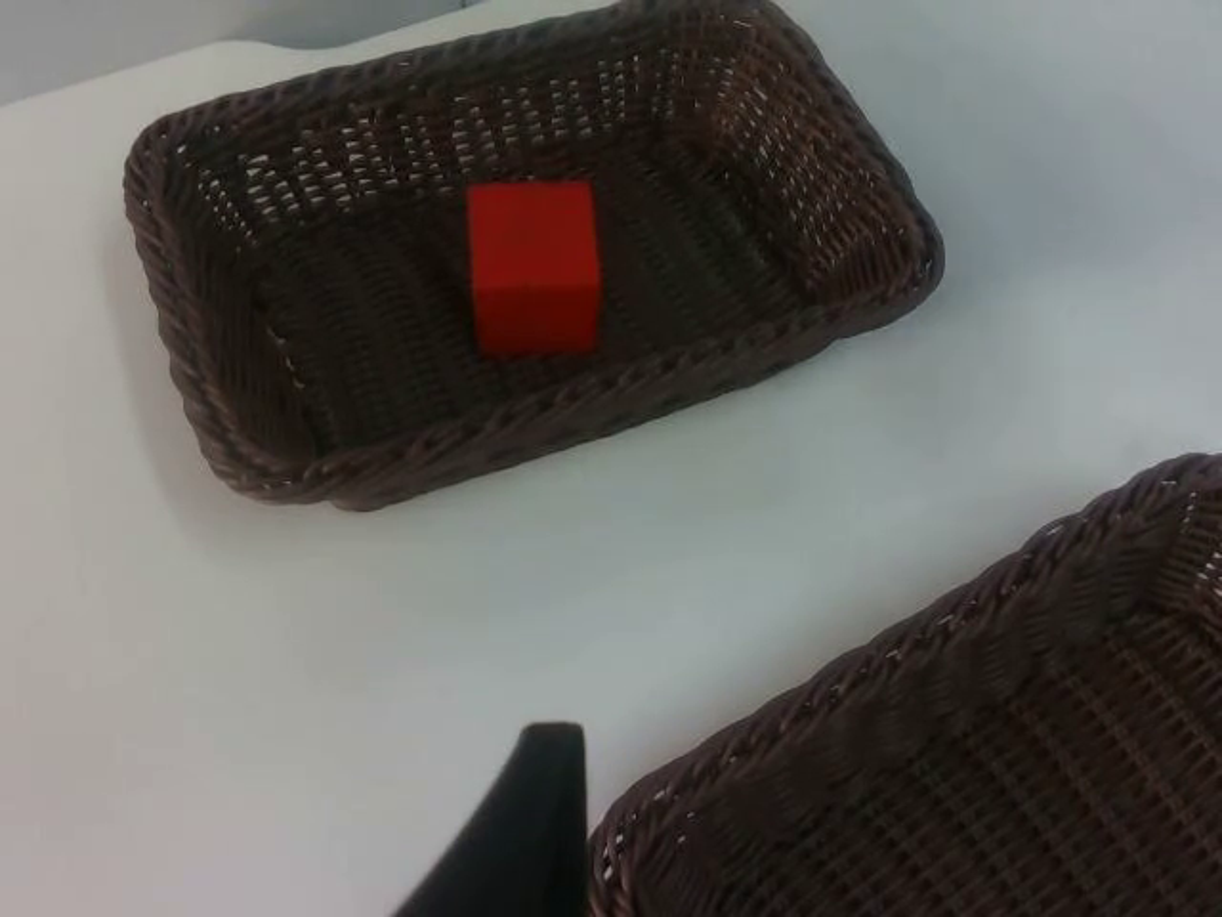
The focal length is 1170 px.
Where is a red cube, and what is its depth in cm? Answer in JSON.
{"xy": [537, 264], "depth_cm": 44.8}
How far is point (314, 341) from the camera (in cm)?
49.0
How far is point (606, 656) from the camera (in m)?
0.445
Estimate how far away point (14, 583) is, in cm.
44.9
